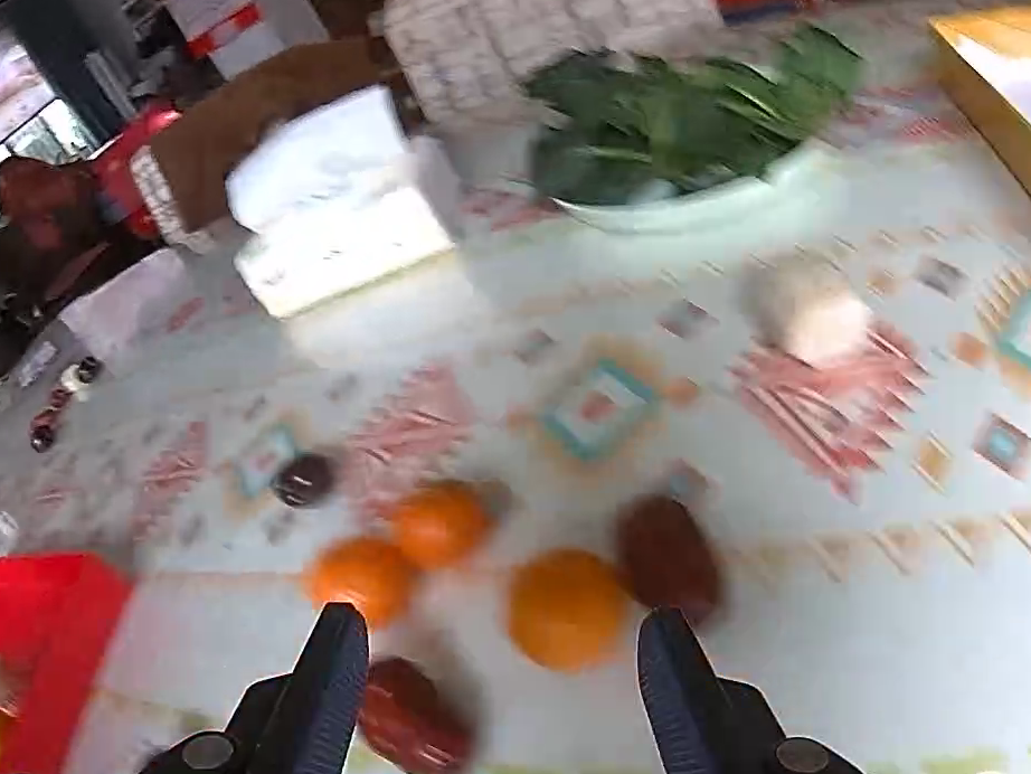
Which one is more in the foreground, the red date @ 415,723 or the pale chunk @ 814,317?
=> The red date, I think.
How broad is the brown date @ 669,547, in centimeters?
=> Approximately 2.8 centimeters.
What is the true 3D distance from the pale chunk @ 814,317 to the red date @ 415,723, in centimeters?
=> The distance is about 18.5 centimeters.
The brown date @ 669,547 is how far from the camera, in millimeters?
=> I'd say 190 millimeters.
